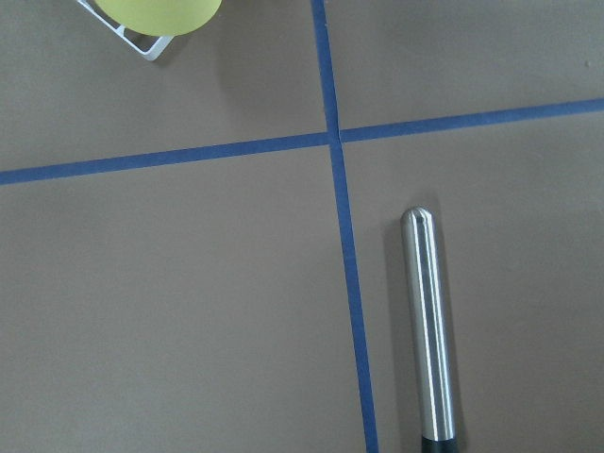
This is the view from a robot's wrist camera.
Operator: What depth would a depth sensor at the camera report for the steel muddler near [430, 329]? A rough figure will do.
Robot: I'd say 0.33 meters.
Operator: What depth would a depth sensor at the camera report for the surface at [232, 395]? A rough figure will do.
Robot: I'd say 0.33 meters.
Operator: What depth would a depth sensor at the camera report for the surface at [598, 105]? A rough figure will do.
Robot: I'd say 0.34 meters.
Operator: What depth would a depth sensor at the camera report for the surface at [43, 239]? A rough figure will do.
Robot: I'd say 0.32 meters.
